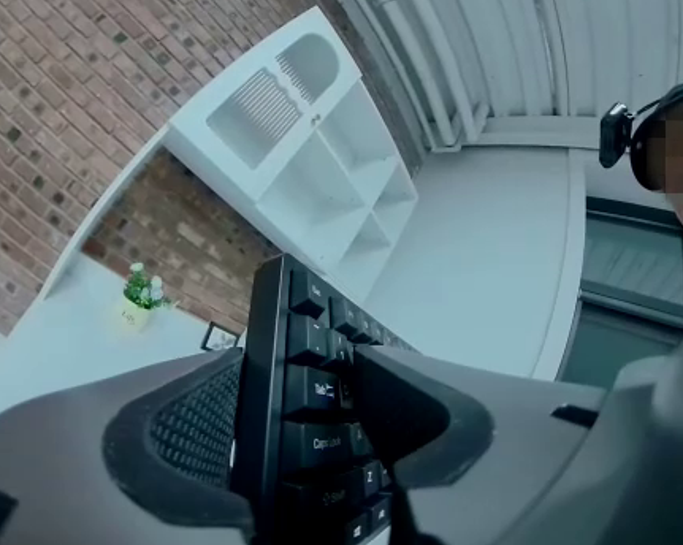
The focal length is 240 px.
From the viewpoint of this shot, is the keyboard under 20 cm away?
yes
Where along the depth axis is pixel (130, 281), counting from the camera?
about 52.8 cm
